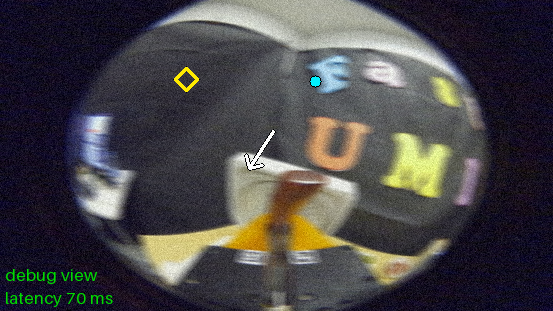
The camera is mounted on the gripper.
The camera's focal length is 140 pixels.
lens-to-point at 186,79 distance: 0.72 m
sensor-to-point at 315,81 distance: 0.74 m
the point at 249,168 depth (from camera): 0.23 m
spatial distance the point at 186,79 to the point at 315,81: 0.96 m
